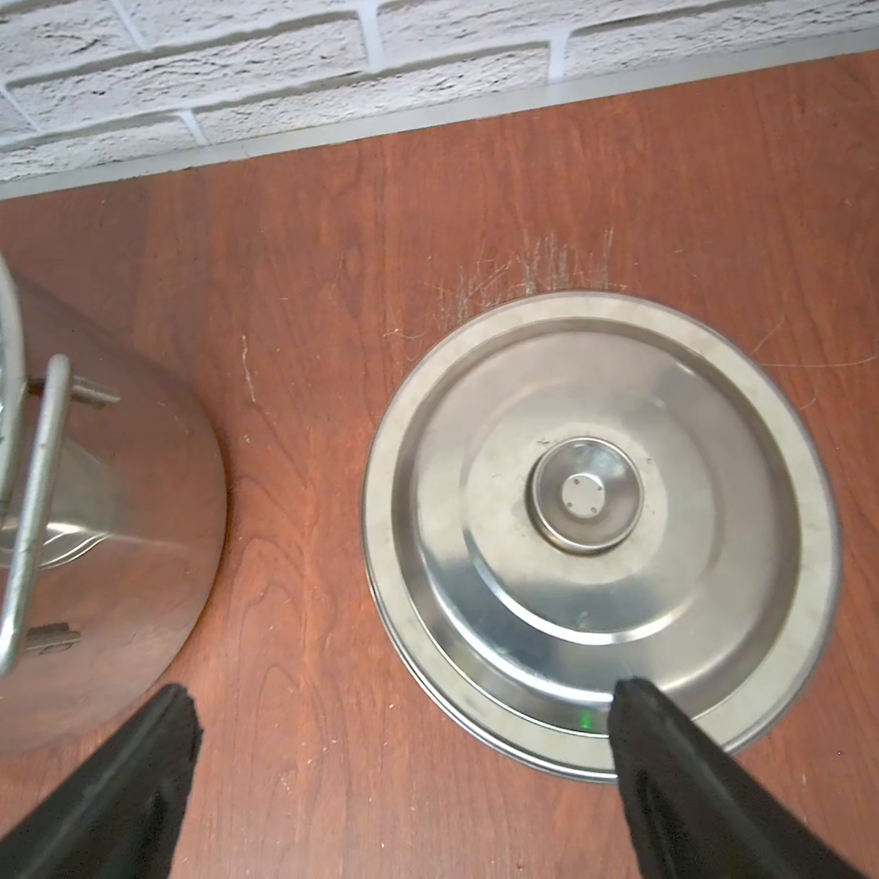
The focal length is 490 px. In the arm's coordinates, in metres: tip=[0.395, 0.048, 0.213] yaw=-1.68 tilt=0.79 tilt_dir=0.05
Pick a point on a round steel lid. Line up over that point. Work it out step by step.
Round steel lid: at (600, 517)
Going straight down, the gripper lands at: (466, 643)
Offset right in the picture ≈ 0.072 m
Offset up in the picture ≈ 0.060 m
Picture right, in the arm's axes = (cos(yaw), sin(yaw)) = (cos(-1.68), sin(-1.68)) = (-0.109, -0.994)
Picture up, in the arm's axes = (-sin(yaw), cos(yaw)) = (0.994, -0.109)
Move = offset right × picture right + offset up × picture up = 0.072 × (-0.109, -0.994) + 0.060 × (0.994, -0.109) = (0.052, -0.078) m
New position = tip + move = (0.395, 0.048) + (0.052, -0.078) = (0.447, -0.030) m
Length of the move = √(0.052² + (-0.078)²) = 0.094 m
Lined up before moving (within 0.02 m)? 0.094 ≥ 0.02, so no
